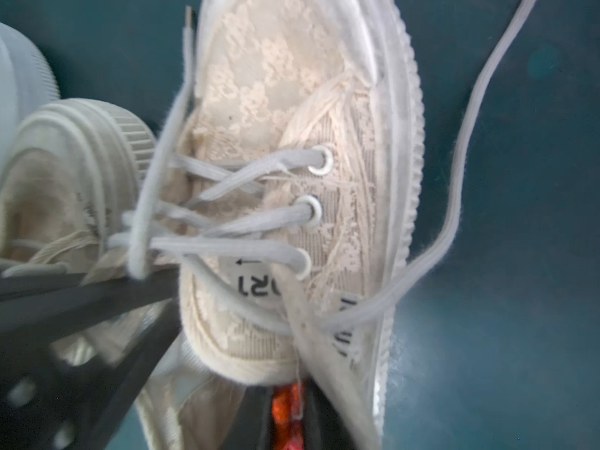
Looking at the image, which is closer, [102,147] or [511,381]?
[102,147]

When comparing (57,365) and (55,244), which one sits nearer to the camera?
(57,365)

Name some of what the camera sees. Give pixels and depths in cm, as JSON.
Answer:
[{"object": "tongue", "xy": [240, 343], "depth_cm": 8.4}, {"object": "orange insole", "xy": [287, 405], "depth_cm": 7.0}]

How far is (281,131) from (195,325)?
82 mm

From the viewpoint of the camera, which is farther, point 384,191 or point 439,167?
point 439,167

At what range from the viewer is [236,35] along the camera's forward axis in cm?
10.6

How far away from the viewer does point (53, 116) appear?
0.398 ft

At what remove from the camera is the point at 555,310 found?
0.143m

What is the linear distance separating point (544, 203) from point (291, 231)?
0.135 metres

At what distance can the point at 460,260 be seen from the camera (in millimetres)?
148

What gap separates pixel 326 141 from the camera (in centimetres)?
10.0

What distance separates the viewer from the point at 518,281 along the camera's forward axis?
0.475 feet

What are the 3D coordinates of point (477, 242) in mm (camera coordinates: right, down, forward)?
(95, 9, 146)

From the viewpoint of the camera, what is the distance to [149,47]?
0.164m

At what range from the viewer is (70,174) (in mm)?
121

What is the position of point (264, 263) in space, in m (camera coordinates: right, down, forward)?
(-0.013, 0.013, 0.090)

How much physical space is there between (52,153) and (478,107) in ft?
0.738
